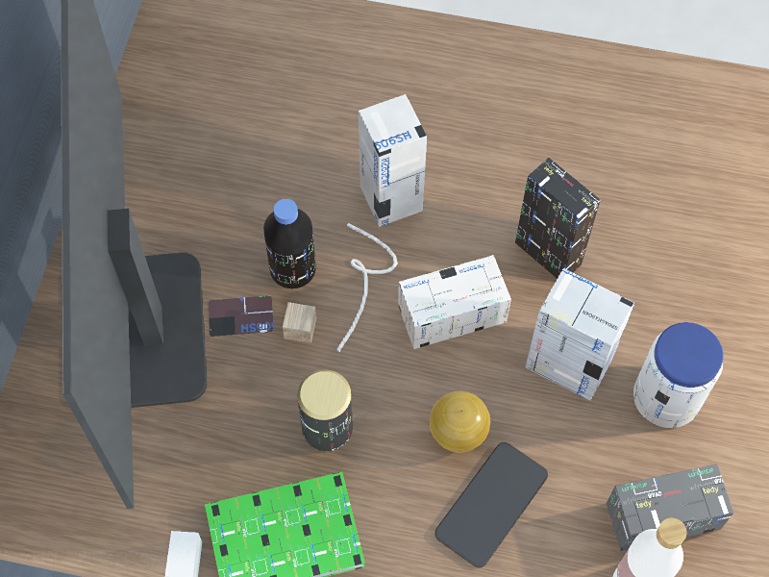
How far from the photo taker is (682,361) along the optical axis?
5.382 feet

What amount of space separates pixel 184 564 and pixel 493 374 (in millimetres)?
473

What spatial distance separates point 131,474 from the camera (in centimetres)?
157.5

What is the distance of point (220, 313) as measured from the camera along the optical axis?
6.005 ft

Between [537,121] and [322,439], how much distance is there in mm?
593

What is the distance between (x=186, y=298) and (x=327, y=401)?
0.982ft

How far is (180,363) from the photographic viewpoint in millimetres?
1788

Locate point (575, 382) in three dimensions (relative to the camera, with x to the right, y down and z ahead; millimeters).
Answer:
(248, 122, 1753)

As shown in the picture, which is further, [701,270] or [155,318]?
[701,270]

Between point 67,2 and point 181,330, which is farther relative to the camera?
point 181,330

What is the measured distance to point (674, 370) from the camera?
1635 mm

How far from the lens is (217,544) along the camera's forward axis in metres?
1.67

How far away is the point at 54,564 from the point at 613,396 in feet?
2.45

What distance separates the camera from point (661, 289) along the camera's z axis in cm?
185.0

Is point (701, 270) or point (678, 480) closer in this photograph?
point (678, 480)

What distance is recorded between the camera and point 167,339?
180.3cm

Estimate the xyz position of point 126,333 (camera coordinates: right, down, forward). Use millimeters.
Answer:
(-315, 55, 1649)
